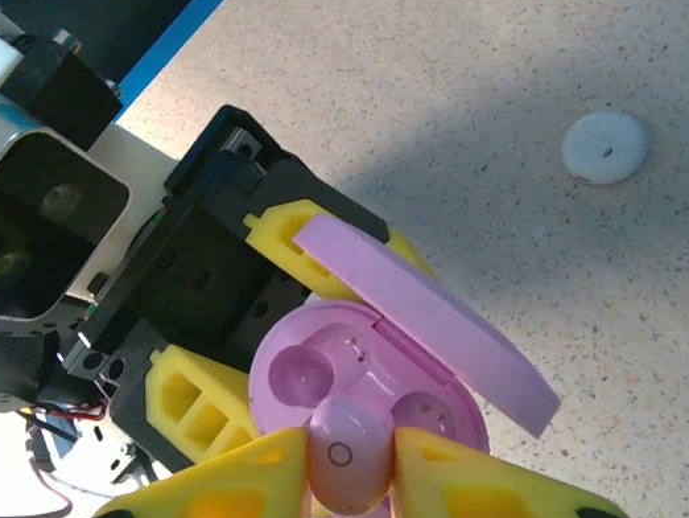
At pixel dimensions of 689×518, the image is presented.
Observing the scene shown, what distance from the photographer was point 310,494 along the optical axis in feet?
0.30

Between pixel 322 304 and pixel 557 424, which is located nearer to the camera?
pixel 322 304

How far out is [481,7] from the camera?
0.43 meters

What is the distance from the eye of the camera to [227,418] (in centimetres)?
13.1

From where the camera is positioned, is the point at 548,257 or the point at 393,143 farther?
the point at 393,143

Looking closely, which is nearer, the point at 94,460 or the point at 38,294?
the point at 38,294

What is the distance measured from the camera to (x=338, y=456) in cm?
8.4

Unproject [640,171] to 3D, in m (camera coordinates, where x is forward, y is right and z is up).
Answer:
(0.328, 0.189, 0.056)

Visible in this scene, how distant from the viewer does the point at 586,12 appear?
1.256 ft

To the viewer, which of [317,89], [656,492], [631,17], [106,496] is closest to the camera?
[656,492]

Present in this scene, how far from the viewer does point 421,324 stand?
3.27 inches

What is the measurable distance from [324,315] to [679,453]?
0.823 ft

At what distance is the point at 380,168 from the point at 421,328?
1.123 ft

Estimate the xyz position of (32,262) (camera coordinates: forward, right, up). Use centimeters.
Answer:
(11.1, -6.8, -0.1)

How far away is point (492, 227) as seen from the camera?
0.36m

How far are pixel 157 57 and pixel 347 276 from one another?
622mm

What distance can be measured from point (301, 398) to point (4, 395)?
338 mm

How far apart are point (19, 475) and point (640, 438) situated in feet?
1.70

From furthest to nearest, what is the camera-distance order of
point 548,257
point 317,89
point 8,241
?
point 317,89
point 548,257
point 8,241

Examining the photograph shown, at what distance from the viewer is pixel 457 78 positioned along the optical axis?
16.23 inches

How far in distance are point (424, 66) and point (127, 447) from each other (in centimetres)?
39.2

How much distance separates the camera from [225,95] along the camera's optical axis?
0.53 m

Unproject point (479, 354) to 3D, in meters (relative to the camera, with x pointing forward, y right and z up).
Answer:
(0.080, 0.021, -0.015)
